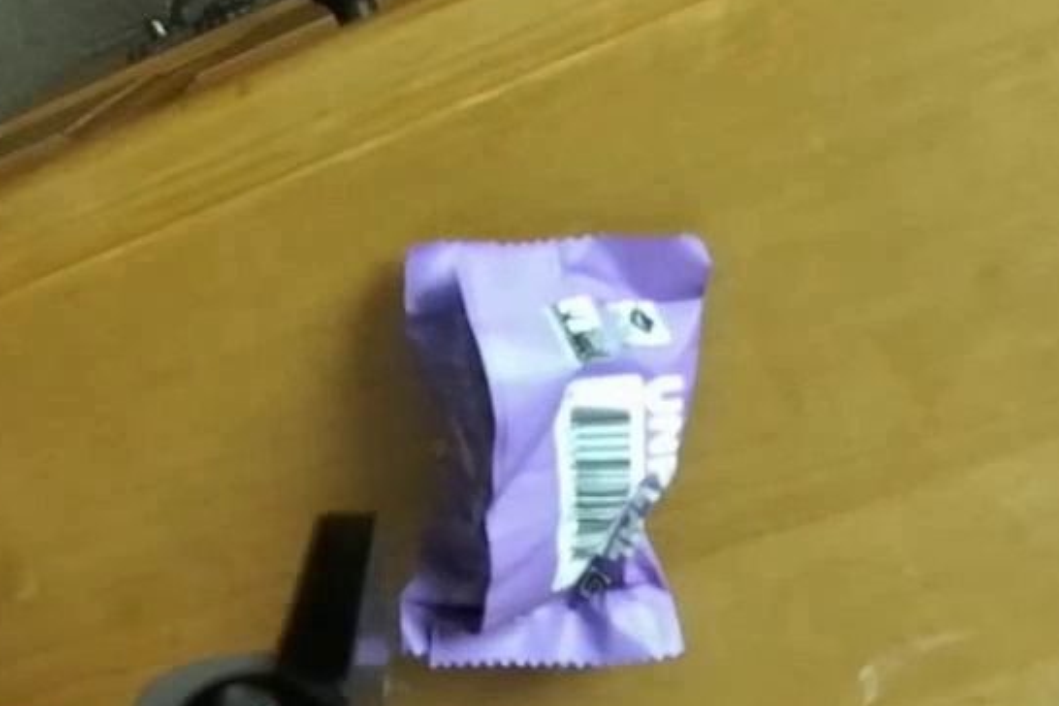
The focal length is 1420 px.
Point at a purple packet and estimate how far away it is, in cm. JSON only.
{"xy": [553, 324], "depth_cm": 19.8}
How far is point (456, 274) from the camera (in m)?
0.200
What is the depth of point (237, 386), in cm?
22.8
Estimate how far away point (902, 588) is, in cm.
23.9
